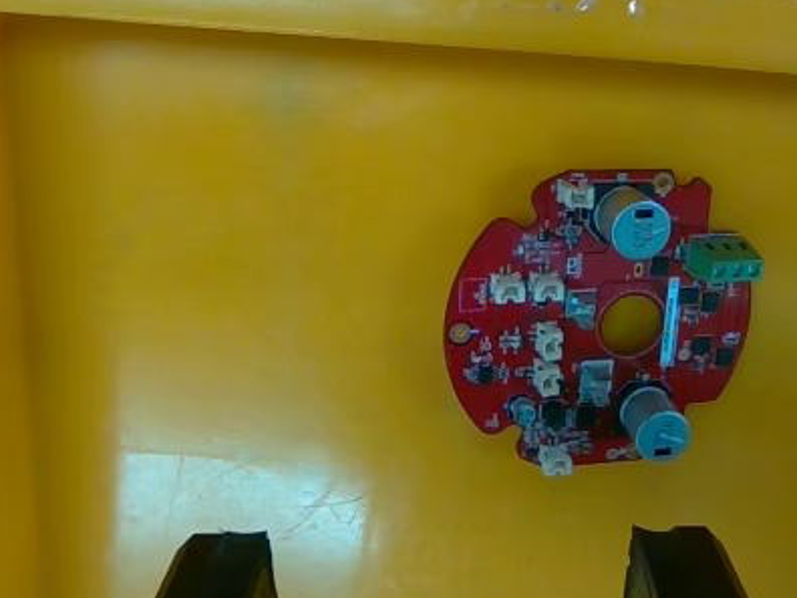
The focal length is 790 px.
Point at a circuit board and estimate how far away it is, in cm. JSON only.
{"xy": [526, 329], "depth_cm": 22.0}
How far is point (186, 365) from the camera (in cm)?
23.2
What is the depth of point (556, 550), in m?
0.252
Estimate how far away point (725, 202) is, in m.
0.225
